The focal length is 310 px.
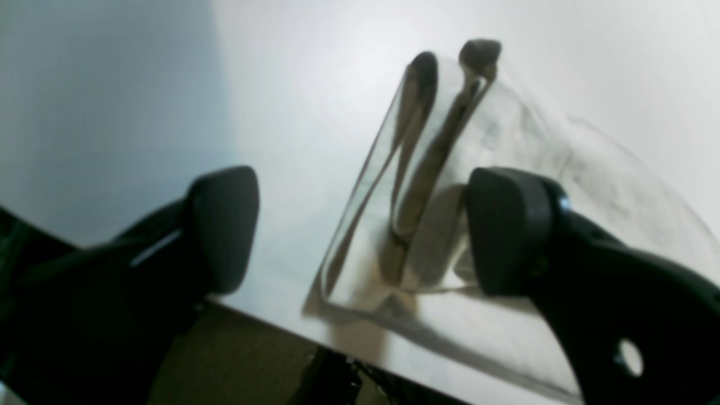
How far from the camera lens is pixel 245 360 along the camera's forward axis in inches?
31.93

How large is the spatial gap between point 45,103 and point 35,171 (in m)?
0.02

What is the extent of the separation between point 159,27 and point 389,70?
9.3 centimetres

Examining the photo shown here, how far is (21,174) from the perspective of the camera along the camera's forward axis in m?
0.10

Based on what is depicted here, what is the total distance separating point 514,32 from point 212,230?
0.19m

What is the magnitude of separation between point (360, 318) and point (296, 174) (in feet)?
0.23

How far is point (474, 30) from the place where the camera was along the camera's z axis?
161 mm

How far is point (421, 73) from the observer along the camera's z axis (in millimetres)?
141

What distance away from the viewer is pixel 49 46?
0.327ft

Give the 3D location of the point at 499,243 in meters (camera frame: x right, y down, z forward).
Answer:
(0.034, 0.010, 0.079)

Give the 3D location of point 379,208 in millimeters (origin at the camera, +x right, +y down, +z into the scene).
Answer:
(6, 1, 136)

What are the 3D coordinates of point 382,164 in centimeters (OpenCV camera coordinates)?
(0.8, -1.9, 14.0)

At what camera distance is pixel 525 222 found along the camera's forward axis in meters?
0.07

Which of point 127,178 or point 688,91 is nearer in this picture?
point 127,178

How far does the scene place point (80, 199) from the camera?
0.336 ft

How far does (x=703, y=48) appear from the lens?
0.797ft

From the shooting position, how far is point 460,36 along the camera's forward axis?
159 millimetres

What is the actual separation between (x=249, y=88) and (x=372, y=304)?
0.10 metres

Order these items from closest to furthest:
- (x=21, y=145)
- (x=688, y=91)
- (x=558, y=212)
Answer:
(x=558, y=212), (x=21, y=145), (x=688, y=91)

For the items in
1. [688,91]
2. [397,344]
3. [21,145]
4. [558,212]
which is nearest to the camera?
[558,212]

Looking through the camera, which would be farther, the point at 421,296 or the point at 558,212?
the point at 421,296

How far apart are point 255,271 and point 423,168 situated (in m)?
0.08

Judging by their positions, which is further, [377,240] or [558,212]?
[377,240]
